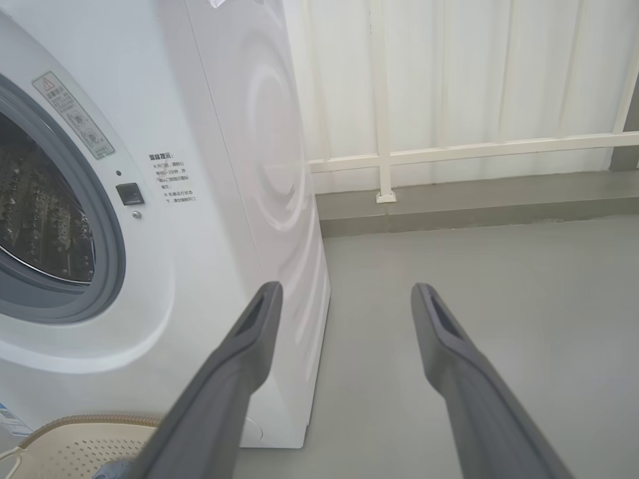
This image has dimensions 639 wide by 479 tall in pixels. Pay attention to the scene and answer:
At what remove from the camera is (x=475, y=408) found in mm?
63

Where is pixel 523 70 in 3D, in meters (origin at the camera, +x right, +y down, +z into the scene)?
(0.641, -0.533, 1.024)

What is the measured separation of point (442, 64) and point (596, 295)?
80.8 cm

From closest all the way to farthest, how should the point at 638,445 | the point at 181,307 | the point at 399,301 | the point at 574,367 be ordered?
the point at 181,307 < the point at 638,445 < the point at 574,367 < the point at 399,301

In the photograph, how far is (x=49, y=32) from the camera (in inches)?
10.34

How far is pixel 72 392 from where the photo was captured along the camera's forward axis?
0.500 m

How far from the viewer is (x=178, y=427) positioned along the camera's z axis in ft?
0.196

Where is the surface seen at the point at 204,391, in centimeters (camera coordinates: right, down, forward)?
(-2.5, 3.2, 6.8)

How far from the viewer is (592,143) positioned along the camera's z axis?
41.18 inches

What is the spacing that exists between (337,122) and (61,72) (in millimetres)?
999

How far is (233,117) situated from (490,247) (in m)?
0.886

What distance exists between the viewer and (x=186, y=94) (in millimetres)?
281

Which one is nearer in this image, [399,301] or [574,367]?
[574,367]

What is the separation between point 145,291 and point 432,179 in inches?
46.19

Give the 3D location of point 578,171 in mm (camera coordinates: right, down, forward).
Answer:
(990, -261, 1205)

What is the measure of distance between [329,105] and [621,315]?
104.2 centimetres

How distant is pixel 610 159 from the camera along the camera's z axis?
3.821 ft

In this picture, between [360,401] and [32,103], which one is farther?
[360,401]

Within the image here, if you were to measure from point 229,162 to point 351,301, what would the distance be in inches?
23.53

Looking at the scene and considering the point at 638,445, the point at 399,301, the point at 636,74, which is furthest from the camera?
the point at 636,74

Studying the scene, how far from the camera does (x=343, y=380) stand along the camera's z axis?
0.647m

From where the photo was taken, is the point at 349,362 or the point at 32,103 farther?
the point at 349,362

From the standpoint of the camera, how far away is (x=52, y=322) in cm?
45.4
